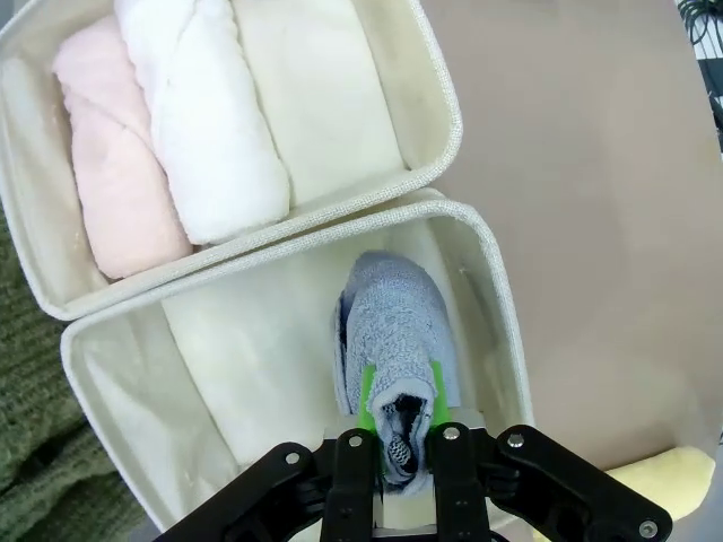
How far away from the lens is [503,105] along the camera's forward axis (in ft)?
1.002

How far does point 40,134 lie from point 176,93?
119 millimetres

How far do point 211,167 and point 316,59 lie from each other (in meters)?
0.130

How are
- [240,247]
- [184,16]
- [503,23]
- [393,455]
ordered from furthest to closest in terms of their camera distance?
[503,23], [184,16], [240,247], [393,455]

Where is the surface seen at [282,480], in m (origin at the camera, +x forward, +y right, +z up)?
(0.092, -0.019, -0.051)

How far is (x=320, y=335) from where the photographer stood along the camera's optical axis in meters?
0.350

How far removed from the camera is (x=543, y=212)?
32.3 centimetres

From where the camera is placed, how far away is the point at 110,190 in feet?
0.830

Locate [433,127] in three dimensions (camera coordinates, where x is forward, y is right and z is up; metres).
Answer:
(0.202, 0.038, 0.078)

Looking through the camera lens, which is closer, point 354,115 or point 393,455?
point 393,455

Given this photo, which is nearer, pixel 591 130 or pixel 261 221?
pixel 261 221

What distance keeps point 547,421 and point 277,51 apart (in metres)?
0.424

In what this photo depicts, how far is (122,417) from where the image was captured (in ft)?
0.852

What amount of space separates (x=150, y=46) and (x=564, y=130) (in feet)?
1.096

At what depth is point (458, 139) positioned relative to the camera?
18.5 centimetres

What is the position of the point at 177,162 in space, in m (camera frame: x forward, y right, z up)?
(0.249, -0.122, 0.077)

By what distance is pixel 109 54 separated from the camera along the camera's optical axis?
237 mm

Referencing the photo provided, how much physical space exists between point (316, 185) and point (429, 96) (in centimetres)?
14.6

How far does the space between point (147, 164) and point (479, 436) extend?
26.6 cm

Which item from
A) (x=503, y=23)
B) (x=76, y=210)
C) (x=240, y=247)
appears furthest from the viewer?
(x=503, y=23)

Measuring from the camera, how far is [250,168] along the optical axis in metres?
0.261

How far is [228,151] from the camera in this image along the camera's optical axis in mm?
253
